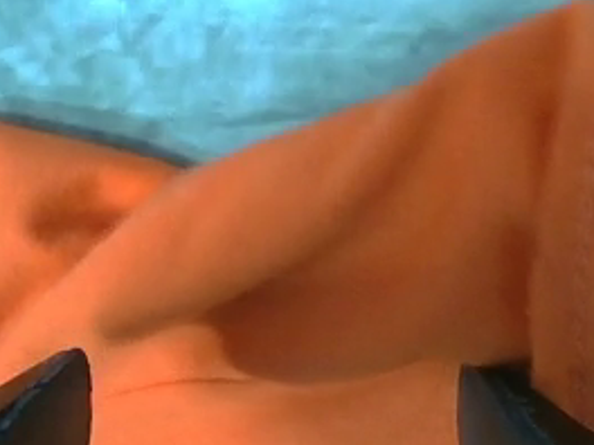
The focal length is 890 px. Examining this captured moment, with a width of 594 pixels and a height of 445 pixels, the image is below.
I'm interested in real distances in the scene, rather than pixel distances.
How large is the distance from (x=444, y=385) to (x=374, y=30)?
6.0cm

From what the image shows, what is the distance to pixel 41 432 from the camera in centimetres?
11.9

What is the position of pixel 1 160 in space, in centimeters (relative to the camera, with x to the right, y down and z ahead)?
(-5.6, -1.2, 16.9)

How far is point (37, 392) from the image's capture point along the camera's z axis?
119mm

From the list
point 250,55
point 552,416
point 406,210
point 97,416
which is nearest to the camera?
point 552,416

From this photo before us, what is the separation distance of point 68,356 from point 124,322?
0.018m

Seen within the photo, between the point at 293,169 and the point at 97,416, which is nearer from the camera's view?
the point at 293,169

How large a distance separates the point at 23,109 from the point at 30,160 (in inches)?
0.45

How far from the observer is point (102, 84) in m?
0.162

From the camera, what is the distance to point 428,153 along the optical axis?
0.125 m

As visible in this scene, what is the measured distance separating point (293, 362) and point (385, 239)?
0.104 ft

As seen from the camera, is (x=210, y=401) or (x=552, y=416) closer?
(x=552, y=416)

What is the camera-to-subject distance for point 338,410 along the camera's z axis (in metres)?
0.160

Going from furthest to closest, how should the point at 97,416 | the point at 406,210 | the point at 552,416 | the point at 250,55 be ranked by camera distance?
the point at 97,416 → the point at 250,55 → the point at 406,210 → the point at 552,416

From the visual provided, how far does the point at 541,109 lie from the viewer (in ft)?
0.383

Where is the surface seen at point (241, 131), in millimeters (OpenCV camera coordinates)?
(-10, -16, 155)

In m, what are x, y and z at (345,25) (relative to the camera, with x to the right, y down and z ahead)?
(0.008, -0.031, 0.141)

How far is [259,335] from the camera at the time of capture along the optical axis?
0.151m

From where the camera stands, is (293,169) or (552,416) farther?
(293,169)

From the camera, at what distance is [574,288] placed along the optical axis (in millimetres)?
115

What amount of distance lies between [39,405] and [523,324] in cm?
6.8

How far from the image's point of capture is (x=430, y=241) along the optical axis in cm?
12.8

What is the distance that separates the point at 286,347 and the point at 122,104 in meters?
0.054
